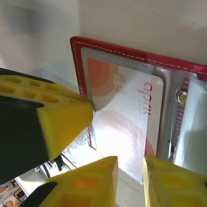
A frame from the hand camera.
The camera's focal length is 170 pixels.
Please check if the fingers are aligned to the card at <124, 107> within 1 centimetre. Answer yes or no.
no
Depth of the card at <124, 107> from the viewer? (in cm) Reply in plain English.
Looking through the camera, the card at <124, 107> is about 10 centimetres away.
